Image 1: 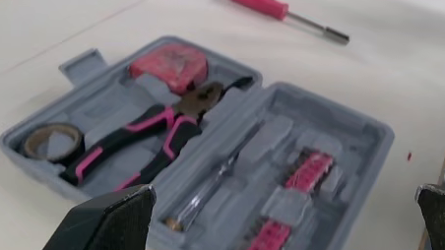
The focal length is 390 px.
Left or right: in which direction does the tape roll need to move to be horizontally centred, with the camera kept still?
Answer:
right
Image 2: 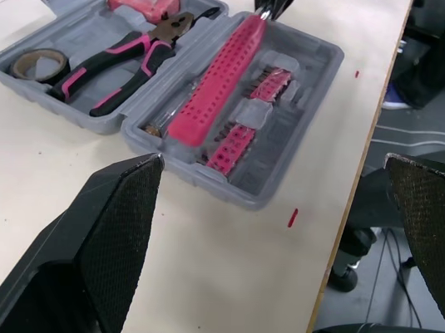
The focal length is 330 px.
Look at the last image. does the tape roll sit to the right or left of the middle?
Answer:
left
